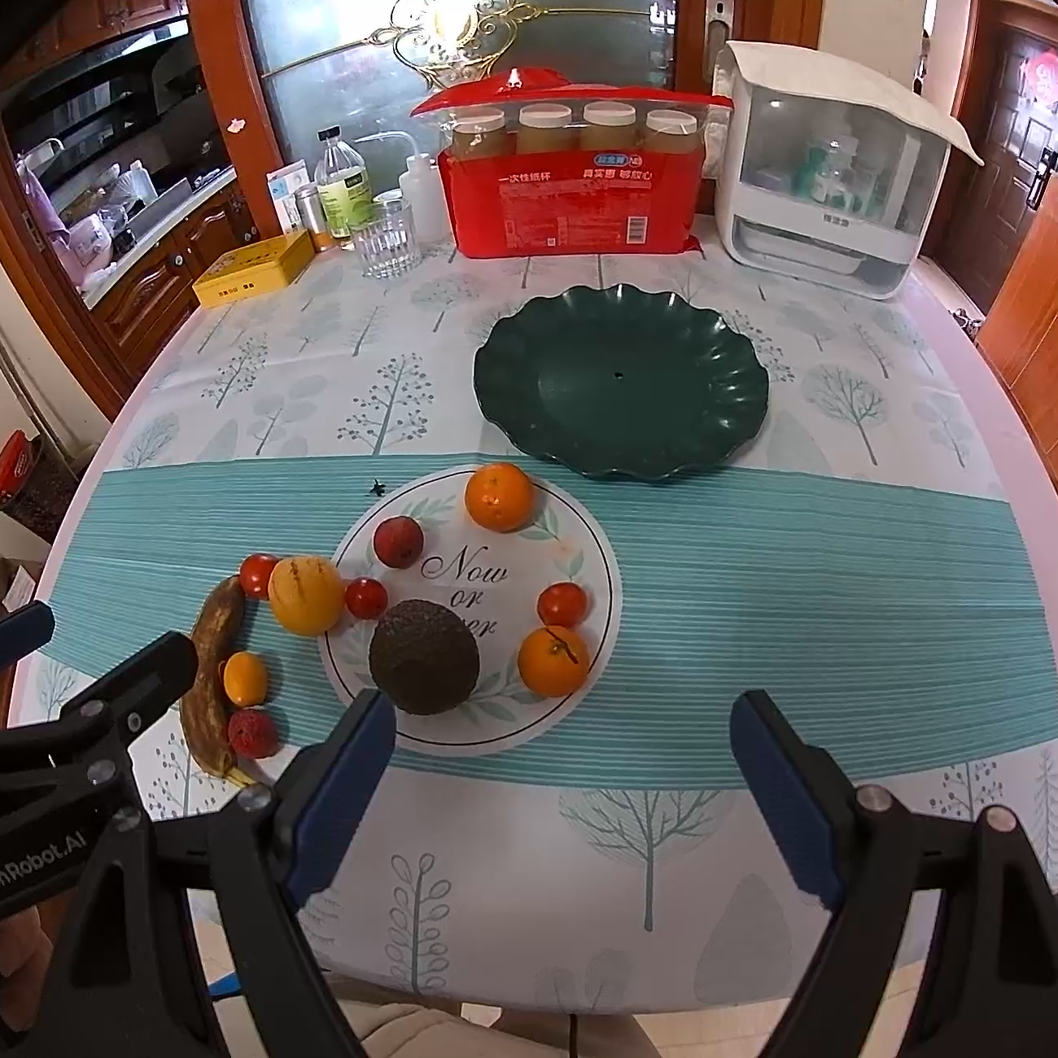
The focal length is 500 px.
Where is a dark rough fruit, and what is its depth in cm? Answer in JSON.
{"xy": [422, 648], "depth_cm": 24.0}
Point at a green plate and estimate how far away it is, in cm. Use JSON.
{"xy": [617, 380], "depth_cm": 39.3}
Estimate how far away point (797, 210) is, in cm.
39.9
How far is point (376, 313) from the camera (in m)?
0.47
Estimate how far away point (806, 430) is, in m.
0.37
